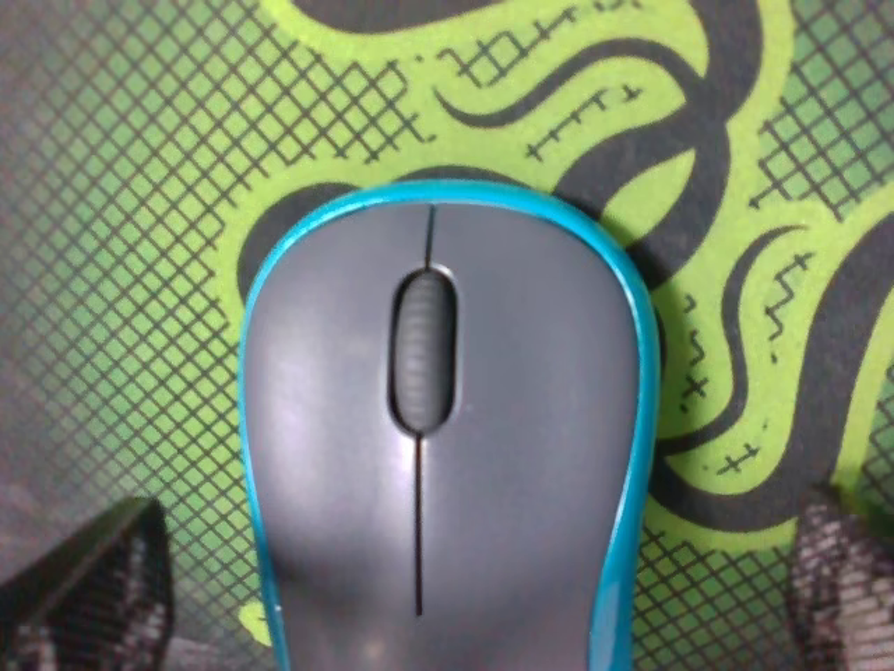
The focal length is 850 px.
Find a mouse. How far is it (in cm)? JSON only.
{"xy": [449, 371], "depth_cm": 10.6}
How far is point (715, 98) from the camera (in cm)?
11.1
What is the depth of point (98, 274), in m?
0.136
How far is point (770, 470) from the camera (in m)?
0.128
